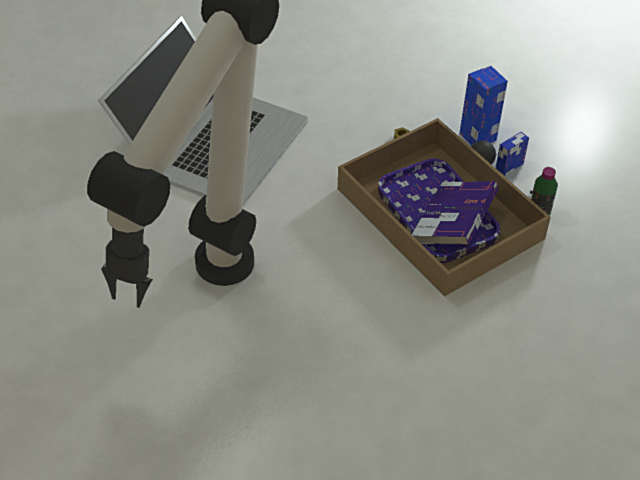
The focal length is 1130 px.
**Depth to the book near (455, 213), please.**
2.56 m

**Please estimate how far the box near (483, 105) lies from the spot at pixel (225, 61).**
0.84 m

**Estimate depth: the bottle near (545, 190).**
2.58 m

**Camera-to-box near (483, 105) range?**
2.69 m

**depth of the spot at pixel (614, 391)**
2.33 m

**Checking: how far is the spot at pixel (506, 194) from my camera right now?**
2.64 m

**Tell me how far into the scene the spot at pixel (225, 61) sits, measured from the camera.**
2.07 m

